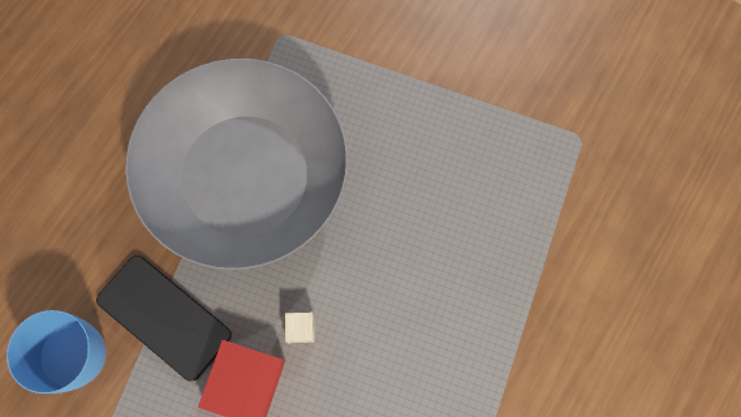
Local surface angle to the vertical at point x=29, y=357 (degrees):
7 deg
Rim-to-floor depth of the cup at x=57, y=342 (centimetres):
6.3 cm
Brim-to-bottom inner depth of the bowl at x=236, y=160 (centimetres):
5.3 cm
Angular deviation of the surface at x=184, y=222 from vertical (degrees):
49 deg
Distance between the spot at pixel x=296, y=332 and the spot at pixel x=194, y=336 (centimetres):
11.4 cm
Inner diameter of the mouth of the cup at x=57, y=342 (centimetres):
8.0 cm
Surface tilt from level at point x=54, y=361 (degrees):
0 deg
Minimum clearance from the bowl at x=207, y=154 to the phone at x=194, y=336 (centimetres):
4.8 cm
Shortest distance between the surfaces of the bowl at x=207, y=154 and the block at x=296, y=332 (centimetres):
5.8 cm
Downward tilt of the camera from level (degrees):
75 deg
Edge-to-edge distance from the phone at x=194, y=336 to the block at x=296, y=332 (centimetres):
6.1 cm
